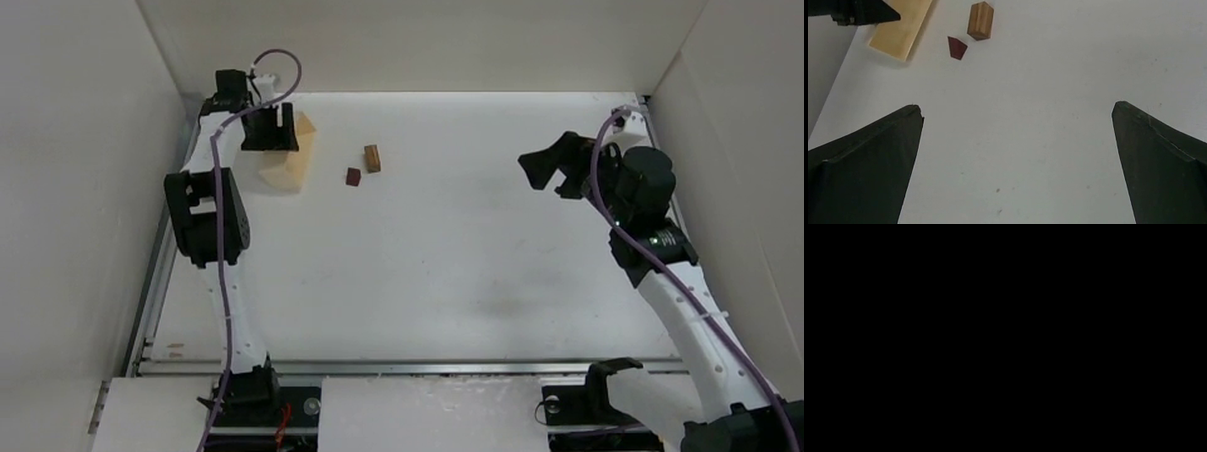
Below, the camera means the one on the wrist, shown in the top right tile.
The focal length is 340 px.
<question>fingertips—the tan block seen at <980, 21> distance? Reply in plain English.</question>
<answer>Around 43.1 cm, I'd say.</answer>
